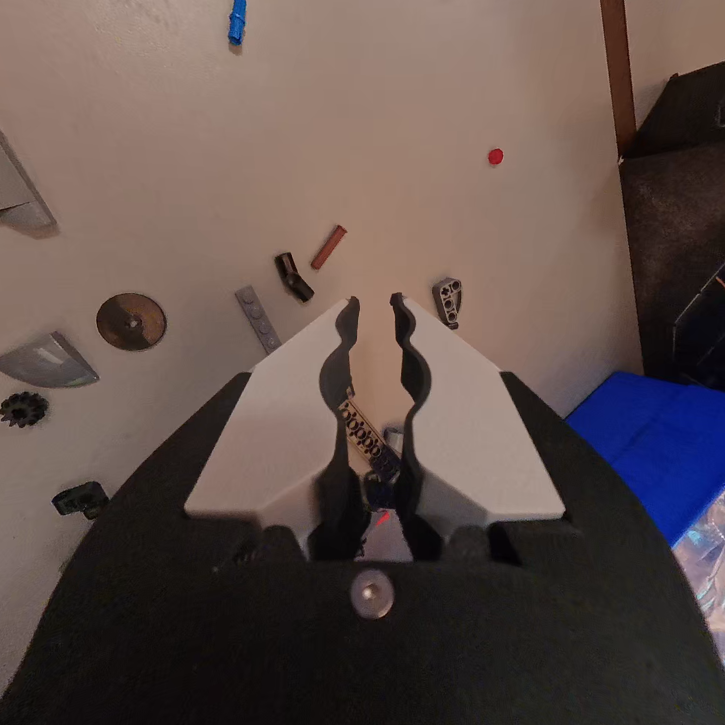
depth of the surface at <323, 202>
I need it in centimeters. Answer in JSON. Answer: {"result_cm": 17}
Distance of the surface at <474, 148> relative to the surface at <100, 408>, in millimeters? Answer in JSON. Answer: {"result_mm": 220}
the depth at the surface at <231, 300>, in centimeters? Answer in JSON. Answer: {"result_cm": 17}
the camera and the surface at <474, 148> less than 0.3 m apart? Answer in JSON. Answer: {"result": true}
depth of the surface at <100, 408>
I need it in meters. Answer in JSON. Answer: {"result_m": 0.16}
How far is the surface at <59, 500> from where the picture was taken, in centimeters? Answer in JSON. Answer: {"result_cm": 16}
